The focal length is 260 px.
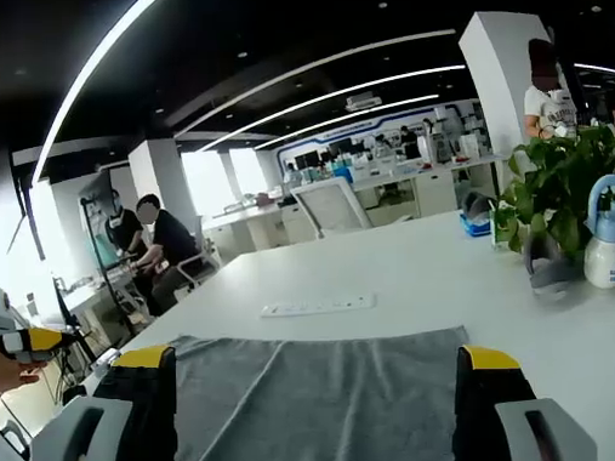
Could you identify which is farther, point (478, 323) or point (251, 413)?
point (478, 323)

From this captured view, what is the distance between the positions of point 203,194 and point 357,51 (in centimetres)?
426.6

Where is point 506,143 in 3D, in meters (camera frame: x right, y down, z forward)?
(2.594, -1.154, 2.471)

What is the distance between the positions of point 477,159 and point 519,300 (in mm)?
2738

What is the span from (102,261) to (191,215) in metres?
3.23

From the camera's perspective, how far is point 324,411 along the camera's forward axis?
0.958ft

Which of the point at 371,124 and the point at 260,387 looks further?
the point at 371,124

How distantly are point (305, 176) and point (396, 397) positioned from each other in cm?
612.7

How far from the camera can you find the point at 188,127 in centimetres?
440.1

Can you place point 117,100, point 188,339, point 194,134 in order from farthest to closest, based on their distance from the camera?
point 194,134
point 117,100
point 188,339

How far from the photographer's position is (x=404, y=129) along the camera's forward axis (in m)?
5.96

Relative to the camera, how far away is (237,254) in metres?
3.52

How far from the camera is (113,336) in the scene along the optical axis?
209.9cm

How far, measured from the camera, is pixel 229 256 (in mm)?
3548

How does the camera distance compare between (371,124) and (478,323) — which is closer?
(478,323)

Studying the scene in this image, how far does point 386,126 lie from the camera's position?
6.12 m

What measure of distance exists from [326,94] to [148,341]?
5736 mm

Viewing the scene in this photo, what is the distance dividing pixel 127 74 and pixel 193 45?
962 mm

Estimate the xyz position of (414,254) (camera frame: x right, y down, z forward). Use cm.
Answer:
(31.8, 6.9, 71.7)

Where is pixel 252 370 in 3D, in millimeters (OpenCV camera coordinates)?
(-102, 261, 420)

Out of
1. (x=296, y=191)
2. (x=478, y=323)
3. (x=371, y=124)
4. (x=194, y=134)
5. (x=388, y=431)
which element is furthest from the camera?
(x=371, y=124)

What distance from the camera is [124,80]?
7.658 feet

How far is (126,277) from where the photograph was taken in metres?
1.97
